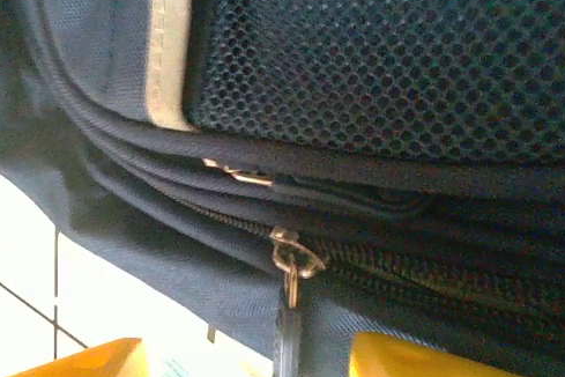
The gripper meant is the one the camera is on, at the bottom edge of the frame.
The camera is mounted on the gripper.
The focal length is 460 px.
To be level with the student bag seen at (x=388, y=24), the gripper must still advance one centimetre.
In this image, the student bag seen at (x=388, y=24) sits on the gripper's right.
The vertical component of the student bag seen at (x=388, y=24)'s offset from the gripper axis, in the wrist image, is six centimetres up.
